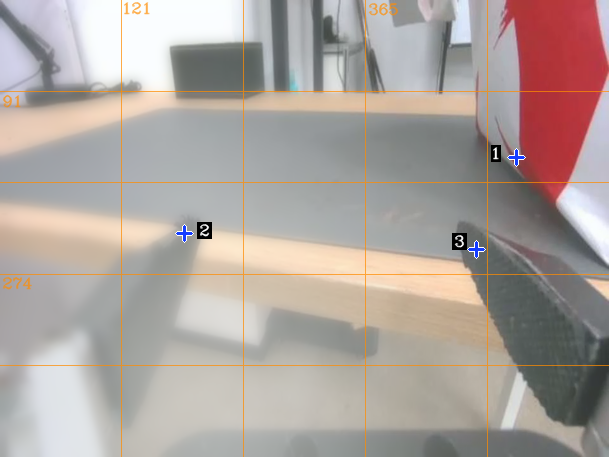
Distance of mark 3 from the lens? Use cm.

roughly 10.9 cm

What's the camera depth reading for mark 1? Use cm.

roughly 25.1 cm

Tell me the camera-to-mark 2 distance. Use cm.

roughly 11.2 cm

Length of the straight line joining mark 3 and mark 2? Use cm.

roughly 10.5 cm

